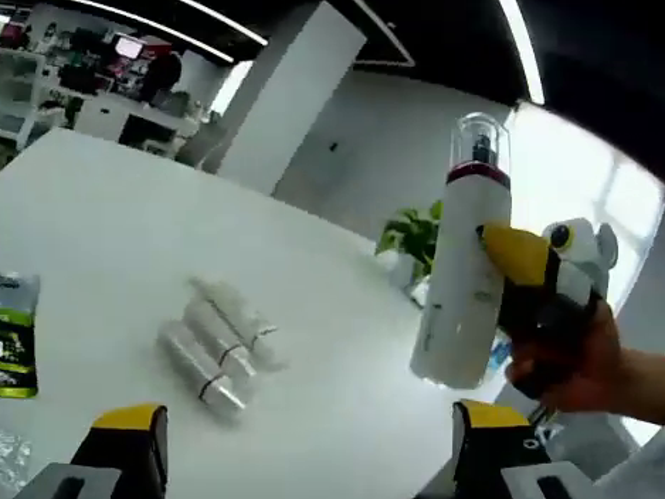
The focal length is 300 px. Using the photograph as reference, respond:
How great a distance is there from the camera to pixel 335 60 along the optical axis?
107.96 inches

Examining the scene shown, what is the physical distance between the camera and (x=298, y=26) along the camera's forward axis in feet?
8.016

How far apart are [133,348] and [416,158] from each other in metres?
3.059

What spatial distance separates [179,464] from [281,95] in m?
3.045

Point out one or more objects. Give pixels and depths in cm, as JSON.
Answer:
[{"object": "potted green plant", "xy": [410, 236], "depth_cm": 117.6}, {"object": "white table", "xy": [322, 399], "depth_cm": 34.6}]

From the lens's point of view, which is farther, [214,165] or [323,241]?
[214,165]

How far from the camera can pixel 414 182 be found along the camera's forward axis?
2873 millimetres

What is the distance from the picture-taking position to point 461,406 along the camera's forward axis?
9.5cm

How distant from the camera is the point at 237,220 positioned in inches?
31.12

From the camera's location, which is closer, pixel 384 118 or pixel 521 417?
pixel 521 417

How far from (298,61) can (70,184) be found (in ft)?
9.088

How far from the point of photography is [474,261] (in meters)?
0.145

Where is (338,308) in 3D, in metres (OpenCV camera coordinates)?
(0.013, 0.126, 0.641)

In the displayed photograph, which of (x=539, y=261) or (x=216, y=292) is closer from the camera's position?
(x=539, y=261)

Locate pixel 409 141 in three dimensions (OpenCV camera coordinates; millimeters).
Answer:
(823, -1161, 3000)

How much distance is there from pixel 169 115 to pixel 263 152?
117.0 cm

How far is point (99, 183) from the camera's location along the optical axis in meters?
0.488

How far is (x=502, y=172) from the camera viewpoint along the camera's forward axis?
15.9 cm
